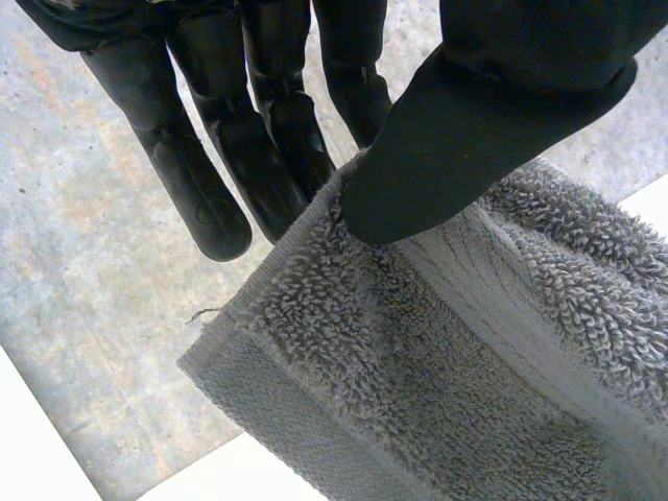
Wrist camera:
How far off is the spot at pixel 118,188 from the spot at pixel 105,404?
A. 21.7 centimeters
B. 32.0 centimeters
B
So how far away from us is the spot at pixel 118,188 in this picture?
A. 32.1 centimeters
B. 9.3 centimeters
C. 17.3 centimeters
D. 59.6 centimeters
D
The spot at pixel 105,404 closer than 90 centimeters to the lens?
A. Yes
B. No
A
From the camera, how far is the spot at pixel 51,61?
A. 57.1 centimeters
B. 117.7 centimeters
A
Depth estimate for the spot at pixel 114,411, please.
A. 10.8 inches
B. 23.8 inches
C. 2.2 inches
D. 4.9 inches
B
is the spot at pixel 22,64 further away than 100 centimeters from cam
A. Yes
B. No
B
